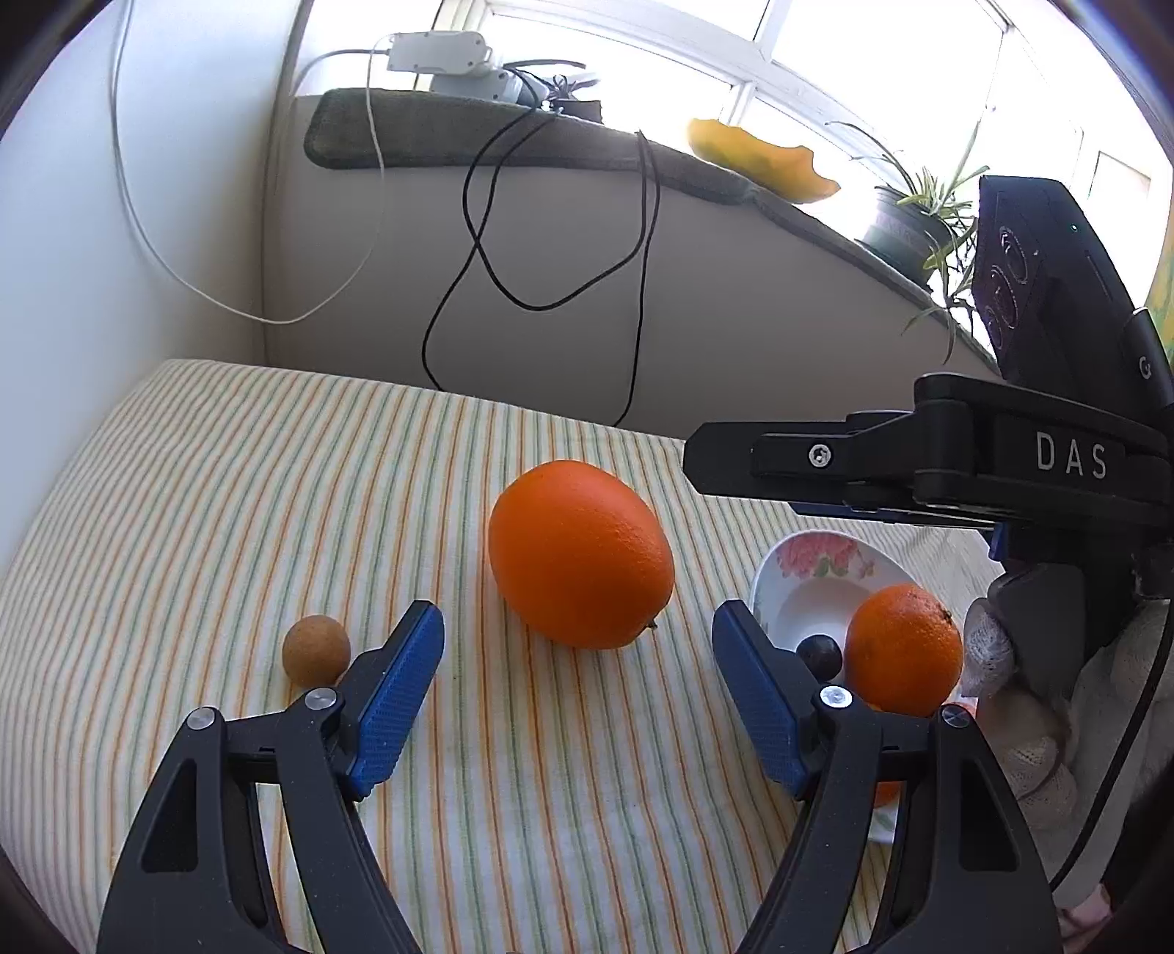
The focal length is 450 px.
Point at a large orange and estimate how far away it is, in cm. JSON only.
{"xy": [580, 558], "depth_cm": 14.4}
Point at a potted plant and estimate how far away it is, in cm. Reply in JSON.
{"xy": [899, 236], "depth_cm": 40.8}
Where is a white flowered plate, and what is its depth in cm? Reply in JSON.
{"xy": [808, 588], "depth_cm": 21.3}
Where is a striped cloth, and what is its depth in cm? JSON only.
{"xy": [569, 800], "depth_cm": 12.9}
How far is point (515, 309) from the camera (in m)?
0.410
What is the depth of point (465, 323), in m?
0.414
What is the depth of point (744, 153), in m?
0.333
